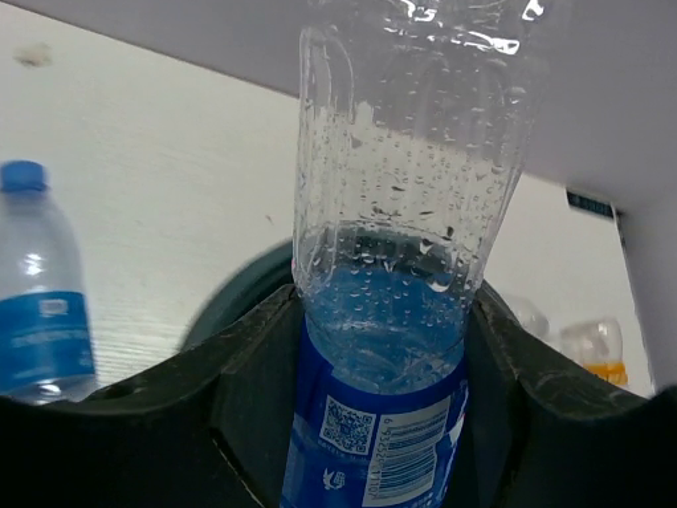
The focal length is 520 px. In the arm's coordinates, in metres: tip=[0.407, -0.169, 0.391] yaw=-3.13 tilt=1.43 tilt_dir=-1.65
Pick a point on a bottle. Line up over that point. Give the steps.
Bottle: at (44, 365)
Going straight down, the gripper lands at: (384, 299)
Offset right in the picture ≈ -0.092 m
Offset up in the picture ≈ 0.039 m, ignoring height (the point only appears below the landing spot because of the viewpoint)
Picture right, in the arm's axes = (cos(yaw), sin(yaw)) = (cos(-3.13), sin(-3.13)) = (-1.000, -0.012)
Picture up, in the arm's axes = (-sin(yaw), cos(yaw)) = (0.012, -1.000)
Move = offset right × picture right + offset up × picture up = -0.092 × (-1.000, -0.012) + 0.039 × (0.012, -1.000) = (0.092, -0.038) m
Goal = tip + move = (0.407, -0.169) + (0.092, -0.038) = (0.499, -0.207) m
Distance to move = √(0.092² + (-0.038)²) = 0.100 m
Lined up before the move (within 0.02 m)? 0.100 ≥ 0.02, so no
